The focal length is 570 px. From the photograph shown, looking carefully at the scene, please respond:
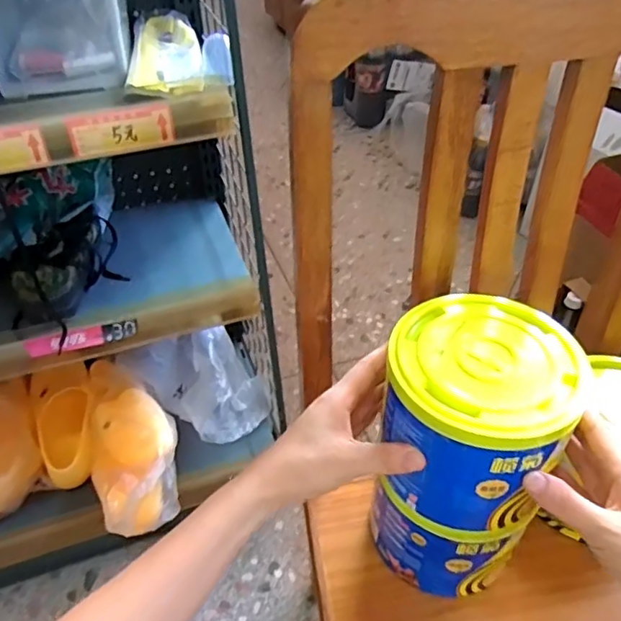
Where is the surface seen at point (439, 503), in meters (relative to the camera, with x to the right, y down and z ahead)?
(0.093, 0.139, 0.409)

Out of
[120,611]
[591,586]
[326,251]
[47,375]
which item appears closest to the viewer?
[120,611]

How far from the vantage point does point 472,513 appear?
40.7 centimetres

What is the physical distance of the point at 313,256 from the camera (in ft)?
1.405

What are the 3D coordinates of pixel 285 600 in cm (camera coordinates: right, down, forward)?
(-3.9, 45.3, 88.8)

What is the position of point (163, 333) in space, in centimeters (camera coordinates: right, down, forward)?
(-18.6, 3.0, 72.1)

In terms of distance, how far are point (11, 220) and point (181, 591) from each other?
53.5 centimetres

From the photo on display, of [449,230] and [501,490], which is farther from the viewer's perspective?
[449,230]

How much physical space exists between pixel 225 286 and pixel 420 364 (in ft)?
1.243

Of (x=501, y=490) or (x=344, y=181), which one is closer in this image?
(x=501, y=490)

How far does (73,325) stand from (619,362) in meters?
0.589

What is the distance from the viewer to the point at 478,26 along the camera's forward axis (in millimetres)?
352

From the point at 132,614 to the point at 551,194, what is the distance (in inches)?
16.37

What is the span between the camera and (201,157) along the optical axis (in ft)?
2.876

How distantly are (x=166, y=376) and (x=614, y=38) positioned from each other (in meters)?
0.769

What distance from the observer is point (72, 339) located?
0.672 m

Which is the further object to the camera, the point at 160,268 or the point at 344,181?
the point at 344,181

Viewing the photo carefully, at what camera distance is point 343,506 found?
55.6 centimetres

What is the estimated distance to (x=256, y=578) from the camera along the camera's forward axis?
2.998 feet

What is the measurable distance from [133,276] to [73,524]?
388 millimetres

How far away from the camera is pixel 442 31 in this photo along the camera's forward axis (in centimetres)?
35.0

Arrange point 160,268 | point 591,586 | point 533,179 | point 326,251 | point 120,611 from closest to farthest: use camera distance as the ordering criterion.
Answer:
point 120,611 < point 326,251 < point 591,586 < point 160,268 < point 533,179

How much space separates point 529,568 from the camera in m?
0.514
